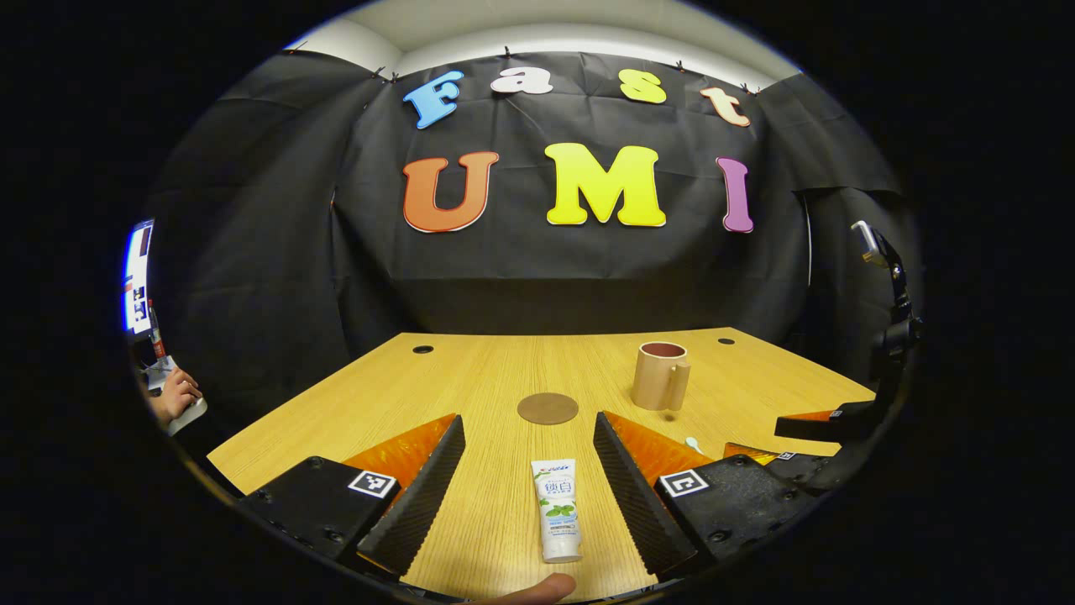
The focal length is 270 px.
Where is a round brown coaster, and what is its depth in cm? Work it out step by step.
Position in the image: (547, 408)
Opposite edges: (516, 408), (579, 408)
Apparent size = 579 - 516 = 63 px
Actual size ~ 8.8 cm
Depth = focal length * actual size / apparent size = 270 * 8.8 / 63 = 37.7 cm
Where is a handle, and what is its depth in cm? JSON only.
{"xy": [680, 386], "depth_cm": 28.6}
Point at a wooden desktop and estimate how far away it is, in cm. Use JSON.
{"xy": [495, 378], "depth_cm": 45.5}
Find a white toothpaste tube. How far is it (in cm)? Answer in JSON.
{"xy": [557, 509], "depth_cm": 16.7}
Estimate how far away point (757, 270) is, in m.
0.642
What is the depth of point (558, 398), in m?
0.385
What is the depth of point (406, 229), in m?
0.658
